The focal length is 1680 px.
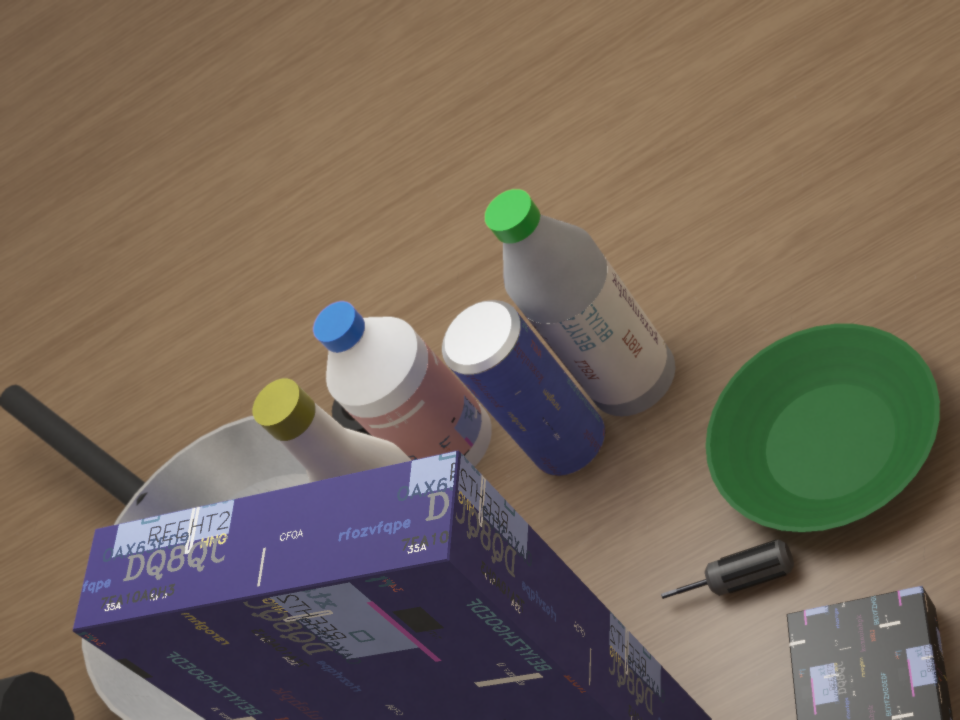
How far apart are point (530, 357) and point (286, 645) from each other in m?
0.295

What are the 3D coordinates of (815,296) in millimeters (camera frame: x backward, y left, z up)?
(-1080, -215, 41)

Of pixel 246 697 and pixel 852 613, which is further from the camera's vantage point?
pixel 852 613

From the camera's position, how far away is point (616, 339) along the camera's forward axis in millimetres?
1043

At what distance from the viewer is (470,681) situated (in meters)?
0.799

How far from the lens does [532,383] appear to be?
3.351ft

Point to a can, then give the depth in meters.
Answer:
[523,387], 1.019 meters

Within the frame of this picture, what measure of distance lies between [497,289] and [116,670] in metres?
0.377

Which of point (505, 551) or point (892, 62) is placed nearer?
point (505, 551)

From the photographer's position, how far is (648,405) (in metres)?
1.092

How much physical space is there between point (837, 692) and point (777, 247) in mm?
336

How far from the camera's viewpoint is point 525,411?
1034 mm

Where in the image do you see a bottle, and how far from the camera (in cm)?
(580, 307), 101.2 cm

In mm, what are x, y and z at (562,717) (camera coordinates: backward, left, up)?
(-827, -41, -176)

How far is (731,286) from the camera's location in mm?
1117

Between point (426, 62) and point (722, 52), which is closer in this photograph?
point (722, 52)

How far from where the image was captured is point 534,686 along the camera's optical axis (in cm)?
79.9

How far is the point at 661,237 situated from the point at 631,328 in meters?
0.142

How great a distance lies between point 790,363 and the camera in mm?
1041
